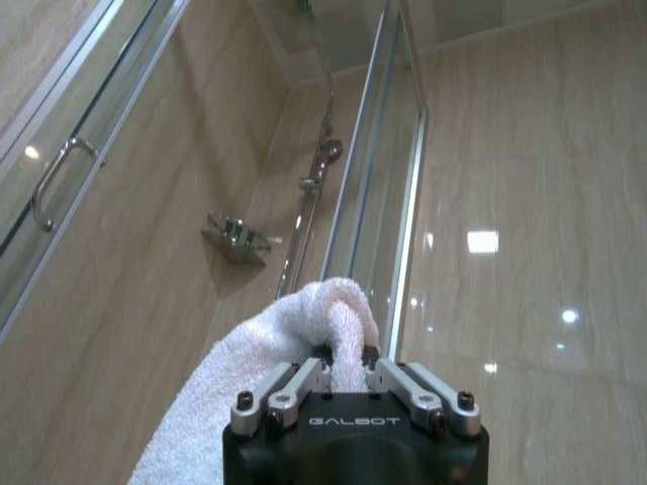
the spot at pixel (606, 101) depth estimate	110.5 centimetres
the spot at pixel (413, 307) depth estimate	110.3 centimetres
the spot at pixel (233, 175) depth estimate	154.7 centimetres
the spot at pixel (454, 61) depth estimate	147.2 centimetres
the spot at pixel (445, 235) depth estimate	115.8 centimetres
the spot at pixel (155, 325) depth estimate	122.8 centimetres
